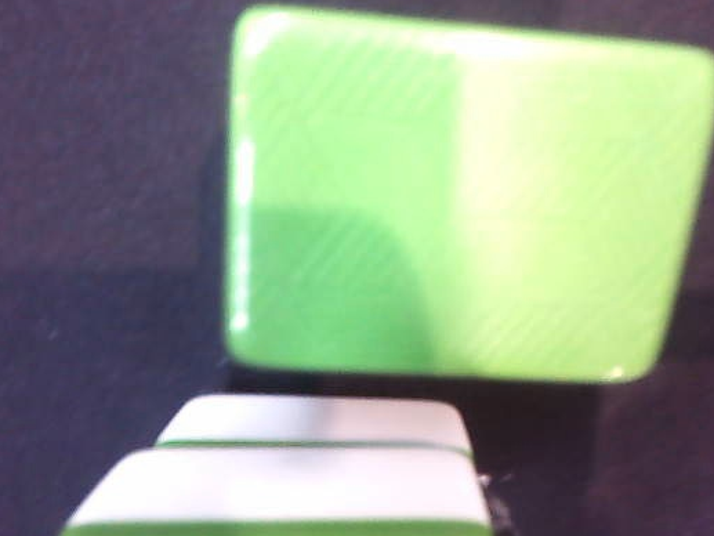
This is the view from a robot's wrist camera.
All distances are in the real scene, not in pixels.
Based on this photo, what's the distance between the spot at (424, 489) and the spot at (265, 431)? I'd say 2.2 cm.
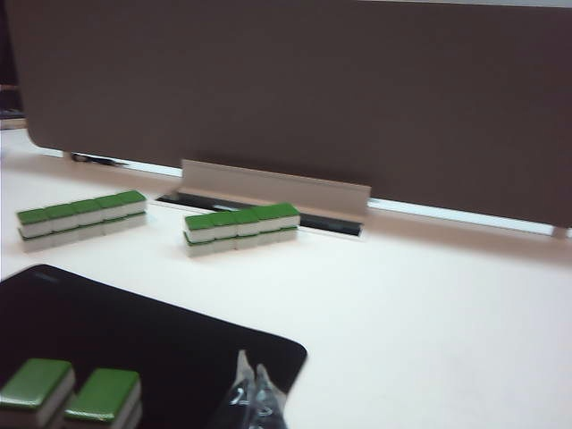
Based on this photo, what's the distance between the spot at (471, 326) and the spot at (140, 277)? I'd say 38.9 cm.
